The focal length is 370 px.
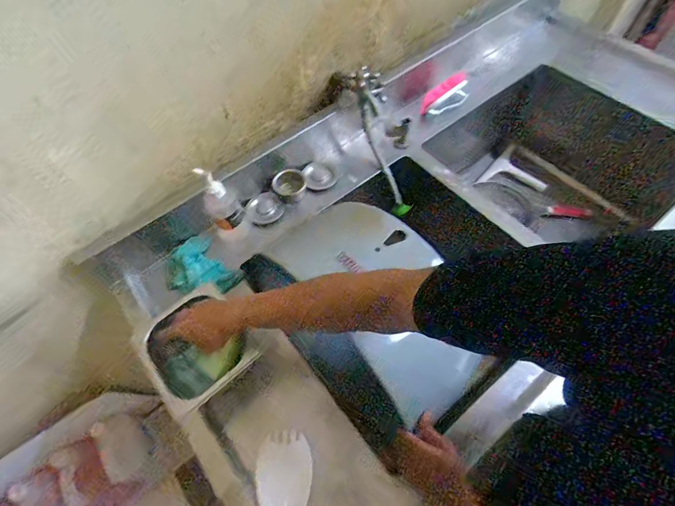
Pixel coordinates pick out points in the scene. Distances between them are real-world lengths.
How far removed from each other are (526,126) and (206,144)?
88.9 cm

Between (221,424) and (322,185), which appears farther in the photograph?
(322,185)

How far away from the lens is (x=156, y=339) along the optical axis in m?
0.58

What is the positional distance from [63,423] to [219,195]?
966 mm

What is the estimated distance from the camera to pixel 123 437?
1.20 meters

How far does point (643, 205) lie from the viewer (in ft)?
3.52

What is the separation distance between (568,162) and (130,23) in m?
1.17

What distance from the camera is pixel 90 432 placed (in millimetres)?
1139

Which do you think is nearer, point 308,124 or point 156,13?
point 156,13

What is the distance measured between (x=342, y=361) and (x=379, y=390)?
0.239 feet

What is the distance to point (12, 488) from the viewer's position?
1.06 meters

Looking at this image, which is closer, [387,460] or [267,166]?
[387,460]

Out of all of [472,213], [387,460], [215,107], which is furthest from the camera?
[472,213]

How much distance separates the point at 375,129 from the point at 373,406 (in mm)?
606

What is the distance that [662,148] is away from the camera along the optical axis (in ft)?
2.91

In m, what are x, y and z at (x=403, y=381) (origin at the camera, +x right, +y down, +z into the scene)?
(0.102, 0.197, 0.565)

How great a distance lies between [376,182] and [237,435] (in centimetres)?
60.8

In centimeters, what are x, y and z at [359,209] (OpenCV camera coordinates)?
(4.0, -8.2, 68.9)

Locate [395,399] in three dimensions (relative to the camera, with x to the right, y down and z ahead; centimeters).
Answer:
(8.9, 22.6, 56.9)

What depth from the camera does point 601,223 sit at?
3.489 ft

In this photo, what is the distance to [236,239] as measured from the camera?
2.747 feet

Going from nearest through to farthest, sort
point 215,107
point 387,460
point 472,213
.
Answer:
1. point 387,460
2. point 215,107
3. point 472,213

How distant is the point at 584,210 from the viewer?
3.566 ft
